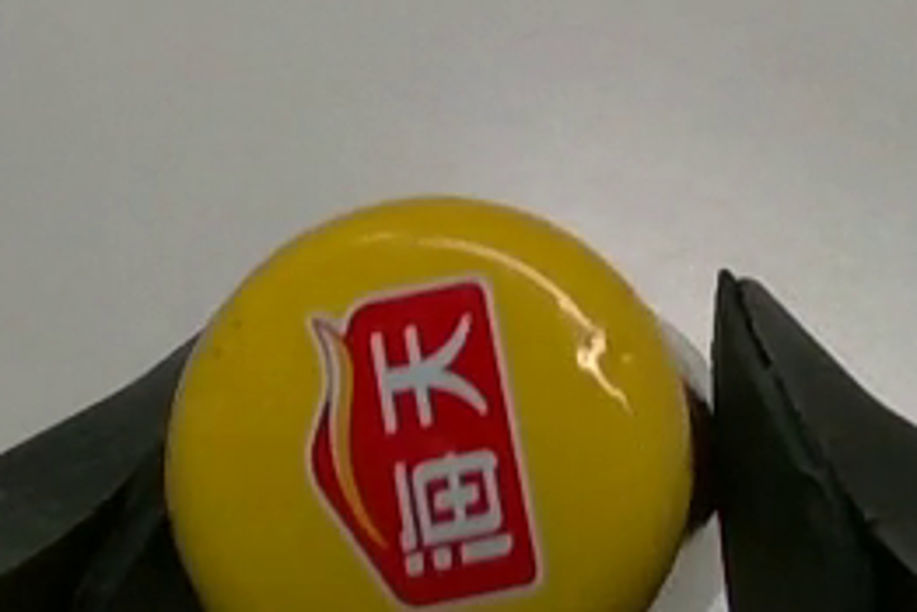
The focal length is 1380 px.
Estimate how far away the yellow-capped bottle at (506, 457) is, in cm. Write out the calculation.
Real span ≈ 3.6 cm
Endpoints: (168, 481), (695, 444)
Span in the image = √((695 - 168)² + (481 - 444)²) = 528 px
Distance = focal length × real span / span in the image = 1380 × 3.6 / 528 = 9.4 cm
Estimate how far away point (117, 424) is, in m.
0.101
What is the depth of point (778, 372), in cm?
11.4
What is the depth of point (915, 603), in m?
0.068
